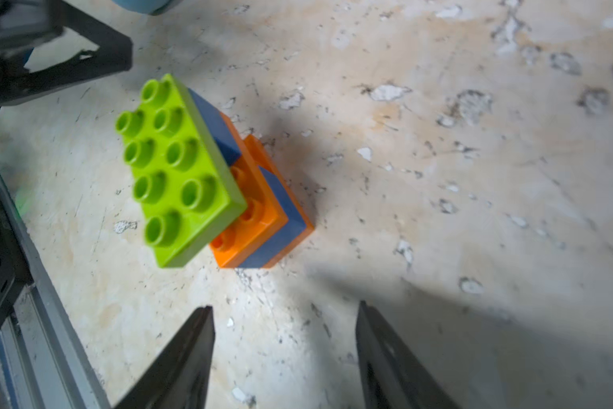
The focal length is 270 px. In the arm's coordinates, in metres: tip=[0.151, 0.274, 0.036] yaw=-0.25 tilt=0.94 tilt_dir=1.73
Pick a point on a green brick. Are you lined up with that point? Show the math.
Green brick: pixel (186, 190)
Going straight down, the gripper lands at: (306, 315)
Error right in the image ≈ -0.009 m
Error up in the image ≈ 0.036 m
Image right, in the arm's axes = (cos(yaw), sin(yaw)) = (cos(-0.25), sin(-0.25)) = (0.969, -0.247)
Image up, in the arm's axes = (-sin(yaw), cos(yaw)) = (0.247, 0.969)
Move = error right · image right + error up · image up = -0.009 · (0.969, -0.247) + 0.036 · (0.247, 0.969) = (0.000, 0.037) m
New position = tip + move = (0.151, 0.274) + (0.000, 0.037) = (0.151, 0.311) m
Distance to move = √(0.000² + 0.037²) = 0.037 m
Lined up (within 0.02 m)? 0.037 ≥ 0.02, so no
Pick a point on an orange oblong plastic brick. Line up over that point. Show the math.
Orange oblong plastic brick: pixel (263, 219)
Going straight down, the gripper lands at: (306, 315)
Error right in the image ≈ 0.000 m
Error up in the image ≈ 0.033 m
Image right, in the arm's axes = (cos(yaw), sin(yaw)) = (cos(-0.25), sin(-0.25)) = (0.969, -0.247)
Image up, in the arm's axes = (-sin(yaw), cos(yaw)) = (0.247, 0.969)
Move = error right · image right + error up · image up = 0.000 · (0.969, -0.247) + 0.033 · (0.247, 0.969) = (0.008, 0.032) m
New position = tip + move = (0.151, 0.274) + (0.008, 0.032) = (0.159, 0.306) m
Distance to move = √(0.008² + 0.032²) = 0.033 m
Lined up before the move (within 0.02 m)? 0.033 ≥ 0.02, so no
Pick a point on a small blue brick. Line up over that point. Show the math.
Small blue brick: pixel (295, 225)
Going straight down, the gripper lands at: (306, 315)
Error right in the image ≈ 0.004 m
Error up in the image ≈ 0.034 m
Image right, in the arm's axes = (cos(yaw), sin(yaw)) = (cos(-0.25), sin(-0.25)) = (0.969, -0.247)
Image up, in the arm's axes = (-sin(yaw), cos(yaw)) = (0.247, 0.969)
Move = error right · image right + error up · image up = 0.004 · (0.969, -0.247) + 0.034 · (0.247, 0.969) = (0.012, 0.032) m
New position = tip + move = (0.151, 0.274) + (0.012, 0.032) = (0.163, 0.306) m
Distance to move = √(0.012² + 0.032²) = 0.034 m
Lined up before the move (within 0.02 m)? 0.034 ≥ 0.02, so no
